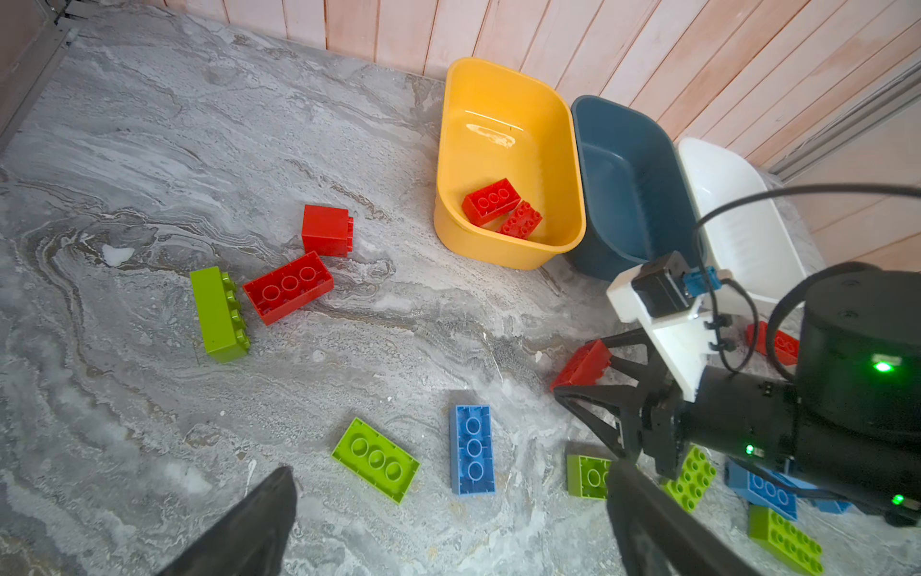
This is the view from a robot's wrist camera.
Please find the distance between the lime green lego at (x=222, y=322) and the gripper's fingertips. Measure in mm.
225
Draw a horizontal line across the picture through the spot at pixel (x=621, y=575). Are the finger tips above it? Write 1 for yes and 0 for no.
1
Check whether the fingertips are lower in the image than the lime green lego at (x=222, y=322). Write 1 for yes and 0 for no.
1
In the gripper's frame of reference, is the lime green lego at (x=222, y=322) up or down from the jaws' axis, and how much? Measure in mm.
down: 38
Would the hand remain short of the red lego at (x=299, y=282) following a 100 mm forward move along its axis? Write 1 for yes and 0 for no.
1
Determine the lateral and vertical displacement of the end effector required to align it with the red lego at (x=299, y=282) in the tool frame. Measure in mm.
left: 132, then down: 30
